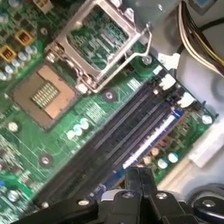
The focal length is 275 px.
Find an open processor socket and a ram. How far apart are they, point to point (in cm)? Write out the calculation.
Open processor socket: at (46, 92), depth ~ 22.4 cm
Ram: at (143, 142), depth ~ 22.3 cm
Difference across the image ~ 8.9 cm
Depth difference = 22.4 - 22.3 = 0.1 cm
Straight-line distance = sqrt(difference across the image**2 + depth difference**2) = sqrt(8.9**2 + 0.1**2) = 8.9 cm
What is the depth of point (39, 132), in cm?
22.5
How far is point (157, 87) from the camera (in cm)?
22.1
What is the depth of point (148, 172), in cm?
15.0
